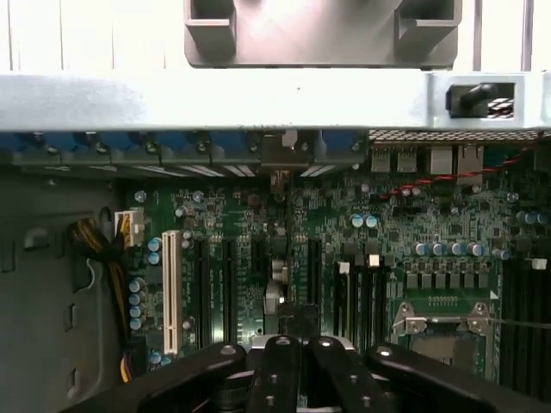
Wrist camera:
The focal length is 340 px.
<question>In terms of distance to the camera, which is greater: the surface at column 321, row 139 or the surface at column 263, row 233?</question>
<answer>the surface at column 263, row 233</answer>
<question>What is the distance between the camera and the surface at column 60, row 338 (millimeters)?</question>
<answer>about 180 mm</answer>
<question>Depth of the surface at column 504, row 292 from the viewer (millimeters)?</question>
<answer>about 247 mm</answer>
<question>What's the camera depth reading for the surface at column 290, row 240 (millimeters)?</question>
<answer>about 242 mm</answer>
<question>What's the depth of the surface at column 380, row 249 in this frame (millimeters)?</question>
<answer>about 246 mm</answer>
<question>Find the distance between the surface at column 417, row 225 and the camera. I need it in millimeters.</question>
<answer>about 246 mm</answer>
